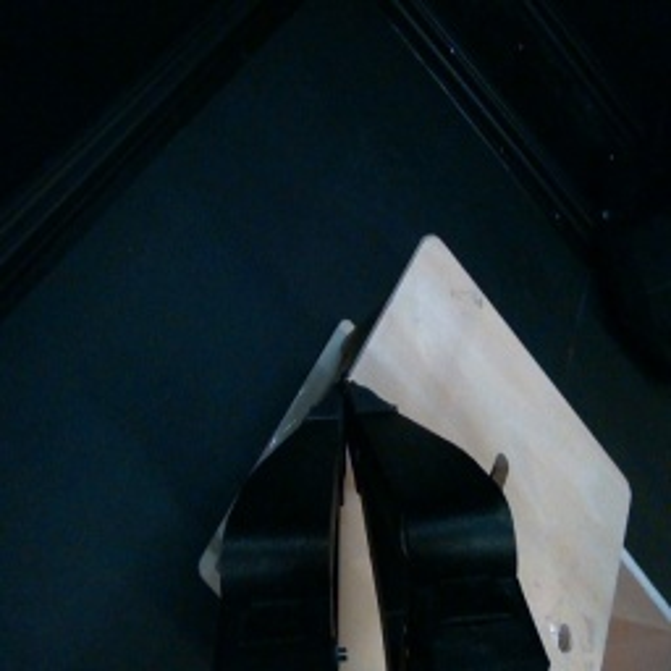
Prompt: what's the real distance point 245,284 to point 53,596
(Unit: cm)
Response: 15.1 centimeters.

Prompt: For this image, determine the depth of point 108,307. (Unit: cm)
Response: 22.0 centimeters.

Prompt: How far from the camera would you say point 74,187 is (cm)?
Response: 22.1 centimeters.

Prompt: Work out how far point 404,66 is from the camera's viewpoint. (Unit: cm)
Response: 34.7 centimeters.

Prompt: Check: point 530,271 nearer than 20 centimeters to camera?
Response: No.

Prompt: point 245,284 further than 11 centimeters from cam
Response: Yes.

